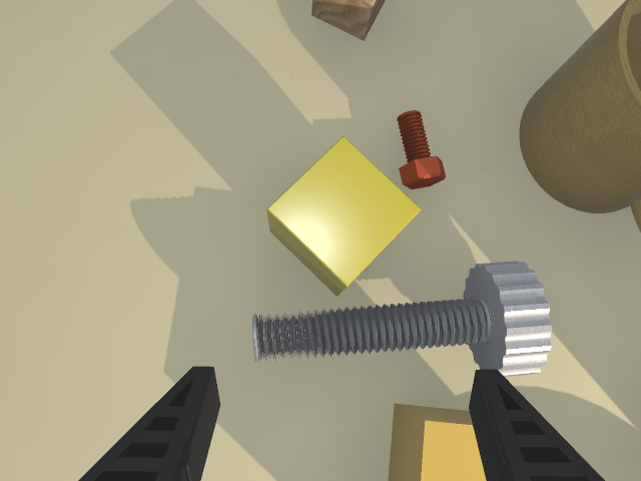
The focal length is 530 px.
Is the separation between the bolt at pixel (483, 319) and the tool tip below 2.4 inches? (Y/N)
N
what correction lines the end effector up with the mug at pixel (635, 150)? horizontal and vertical
right 4.3 inches, up 1.3 inches
Is the bolt at pixel (418, 153) inside 3 inches of the manipulator's finger tips? (Y/N)
N
tcp to the cube at pixel (340, 215) along the approach axis, how far
3.1 inches
